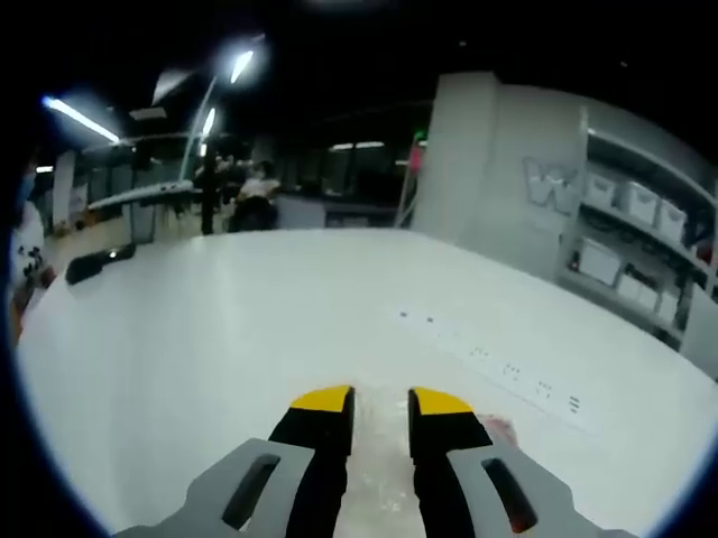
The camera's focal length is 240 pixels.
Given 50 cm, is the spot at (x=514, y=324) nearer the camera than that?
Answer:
yes
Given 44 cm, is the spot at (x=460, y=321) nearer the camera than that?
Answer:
yes
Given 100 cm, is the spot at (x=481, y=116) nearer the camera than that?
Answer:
no
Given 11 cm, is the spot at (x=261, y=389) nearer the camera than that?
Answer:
no
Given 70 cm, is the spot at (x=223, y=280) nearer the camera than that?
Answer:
yes
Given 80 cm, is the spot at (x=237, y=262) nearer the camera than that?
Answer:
yes
